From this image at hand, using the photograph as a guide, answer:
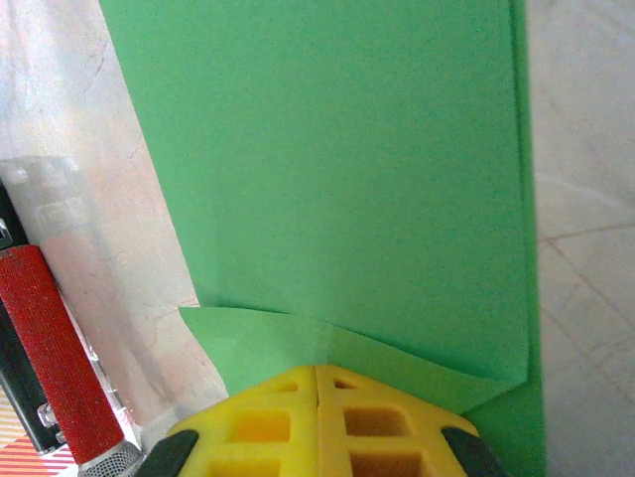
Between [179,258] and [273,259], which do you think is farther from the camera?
[179,258]

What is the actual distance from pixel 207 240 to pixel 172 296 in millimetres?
49

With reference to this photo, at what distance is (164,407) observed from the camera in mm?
224

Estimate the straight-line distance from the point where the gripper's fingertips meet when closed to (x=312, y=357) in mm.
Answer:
7

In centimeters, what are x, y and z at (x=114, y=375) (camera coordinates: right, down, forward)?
(-15.4, 10.5, 30.1)

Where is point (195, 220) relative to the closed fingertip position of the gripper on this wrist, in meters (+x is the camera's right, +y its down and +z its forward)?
(-0.035, -0.041, 0.019)

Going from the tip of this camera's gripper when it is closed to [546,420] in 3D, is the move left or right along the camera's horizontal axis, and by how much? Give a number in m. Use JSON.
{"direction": "right", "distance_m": 0.033}

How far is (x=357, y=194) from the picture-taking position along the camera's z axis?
67mm

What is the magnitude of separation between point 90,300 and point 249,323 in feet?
0.657

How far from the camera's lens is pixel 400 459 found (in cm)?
5.8

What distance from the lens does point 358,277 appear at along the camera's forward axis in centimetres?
7.4

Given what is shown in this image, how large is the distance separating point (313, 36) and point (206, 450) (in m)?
0.066

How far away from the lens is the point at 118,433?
0.325 meters

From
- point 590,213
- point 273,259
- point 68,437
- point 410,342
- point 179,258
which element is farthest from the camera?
point 68,437

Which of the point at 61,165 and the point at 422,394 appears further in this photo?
the point at 61,165

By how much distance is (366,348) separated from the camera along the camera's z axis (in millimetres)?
79

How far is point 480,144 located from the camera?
1.97 inches

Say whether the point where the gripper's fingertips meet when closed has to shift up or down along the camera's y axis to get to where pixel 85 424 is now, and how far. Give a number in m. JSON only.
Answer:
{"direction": "down", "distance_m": 0.115}

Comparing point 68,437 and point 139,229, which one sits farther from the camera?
point 68,437

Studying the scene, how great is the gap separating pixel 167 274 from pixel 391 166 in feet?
0.358

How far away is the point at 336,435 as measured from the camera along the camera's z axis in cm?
6.1

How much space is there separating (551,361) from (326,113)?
0.050 meters

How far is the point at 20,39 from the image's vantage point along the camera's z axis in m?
0.167

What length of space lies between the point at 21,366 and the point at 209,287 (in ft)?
1.216

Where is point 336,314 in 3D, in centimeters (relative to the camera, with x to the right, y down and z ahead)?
(0.5, 1.6, 8.3)

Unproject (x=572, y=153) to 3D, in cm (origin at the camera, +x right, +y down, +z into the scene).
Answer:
(2.9, -1.0, 4.3)

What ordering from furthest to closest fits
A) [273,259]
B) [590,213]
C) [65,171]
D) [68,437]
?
[68,437], [65,171], [273,259], [590,213]
